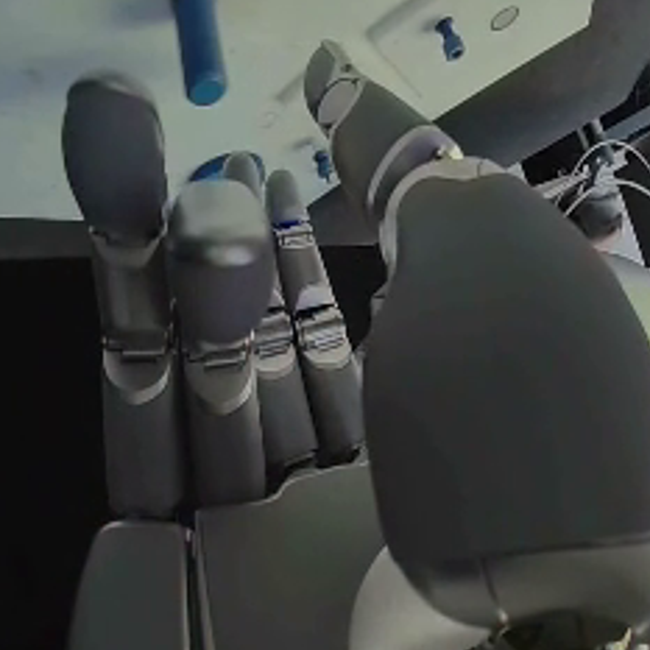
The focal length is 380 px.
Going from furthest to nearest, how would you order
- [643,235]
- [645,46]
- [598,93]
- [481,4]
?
[643,235] > [598,93] > [645,46] > [481,4]

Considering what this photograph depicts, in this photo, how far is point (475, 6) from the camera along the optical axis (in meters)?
0.178

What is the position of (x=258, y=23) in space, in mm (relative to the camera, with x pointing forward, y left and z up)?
(157, 36, 114)

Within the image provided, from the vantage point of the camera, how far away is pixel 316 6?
15.8cm

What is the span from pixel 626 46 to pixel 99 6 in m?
0.504

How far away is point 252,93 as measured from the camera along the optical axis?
206mm

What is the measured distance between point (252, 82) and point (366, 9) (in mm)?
73

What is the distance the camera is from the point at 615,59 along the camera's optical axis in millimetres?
321

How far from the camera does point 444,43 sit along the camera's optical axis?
0.186 metres

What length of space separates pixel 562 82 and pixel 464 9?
0.263m

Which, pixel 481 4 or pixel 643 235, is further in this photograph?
pixel 643 235

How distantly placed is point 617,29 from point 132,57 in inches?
16.89

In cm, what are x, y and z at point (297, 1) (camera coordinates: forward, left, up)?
(15.1, 1.7, 12.1)

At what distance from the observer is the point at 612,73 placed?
0.357 m

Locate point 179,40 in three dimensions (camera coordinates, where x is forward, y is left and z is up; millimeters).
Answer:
(116, 56, 80)

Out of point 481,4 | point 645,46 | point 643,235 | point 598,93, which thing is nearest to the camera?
point 481,4

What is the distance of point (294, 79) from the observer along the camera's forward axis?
20.8 cm

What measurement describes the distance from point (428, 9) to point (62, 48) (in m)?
0.186

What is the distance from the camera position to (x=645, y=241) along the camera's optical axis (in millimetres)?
1142

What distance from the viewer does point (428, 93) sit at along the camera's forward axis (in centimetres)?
26.7

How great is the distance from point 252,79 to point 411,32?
97 mm

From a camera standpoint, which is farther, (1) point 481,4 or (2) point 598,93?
(2) point 598,93
